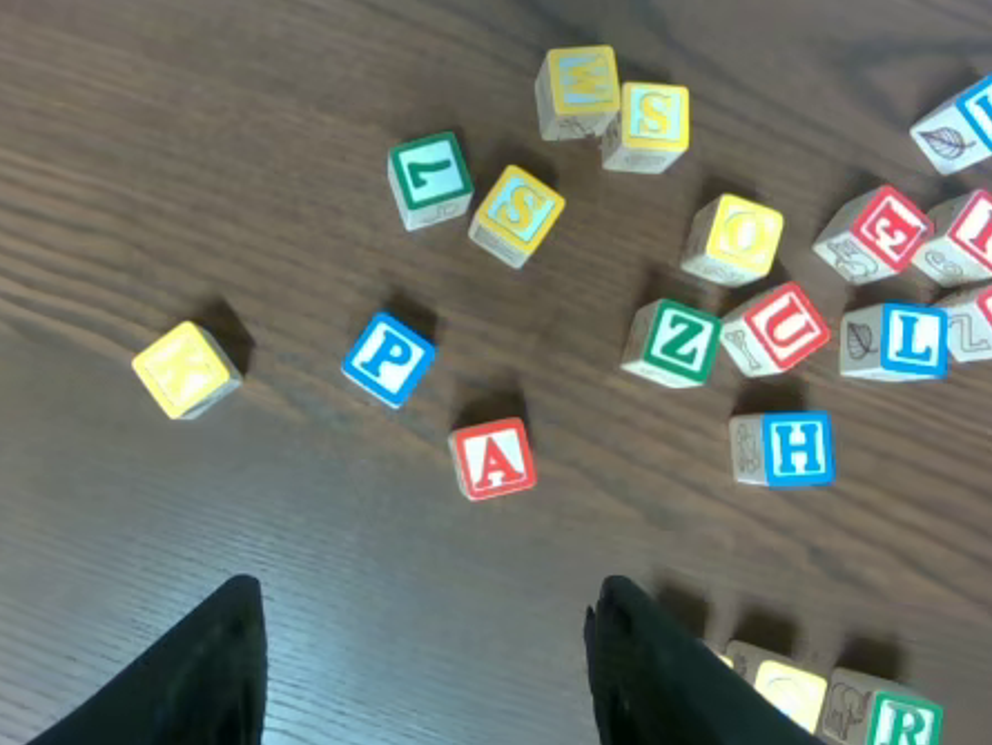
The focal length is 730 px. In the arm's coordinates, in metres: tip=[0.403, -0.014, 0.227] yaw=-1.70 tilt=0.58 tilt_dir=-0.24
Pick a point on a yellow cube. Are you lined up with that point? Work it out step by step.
Yellow cube: pixel (186, 371)
Spot straight below the gripper: (381, 500)
Offset right in the image ≈ -0.082 m
Offset up in the image ≈ 0.054 m
Image right, in the arm's axes = (cos(yaw), sin(yaw)) = (cos(-1.70), sin(-1.70)) = (-0.129, -0.992)
Image up, in the arm's axes = (-sin(yaw), cos(yaw)) = (0.992, -0.129)
Move = offset right * image right + offset up * image up = -0.082 * (-0.129, -0.992) + 0.054 * (0.992, -0.129) = (0.064, 0.074) m
New position = tip + move = (0.403, -0.014) + (0.064, 0.074) = (0.467, 0.060) m
Distance to move = sqrt(0.064^2 + 0.074^2) = 0.098 m
Lined up (within 0.02 m)? 0.098 >= 0.02, so no
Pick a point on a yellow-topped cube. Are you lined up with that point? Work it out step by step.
Yellow-topped cube: pixel (647, 137)
Spot straight below the gripper: (381, 500)
Offset right in the image ≈ 0.115 m
Offset up in the image ≈ 0.160 m
Image right, in the arm's axes = (cos(yaw), sin(yaw)) = (cos(-1.70), sin(-1.70)) = (-0.129, -0.992)
Image up, in the arm's axes = (-sin(yaw), cos(yaw)) = (0.992, -0.129)
Move = offset right * image right + offset up * image up = 0.115 * (-0.129, -0.992) + 0.160 * (0.992, -0.129) = (0.144, -0.135) m
New position = tip + move = (0.403, -0.014) + (0.144, -0.135) = (0.547, -0.149) m
Distance to move = sqrt(0.144^2 + (-0.135)^2) = 0.197 m
Lined up (within 0.02 m)? 0.197 >= 0.02, so no
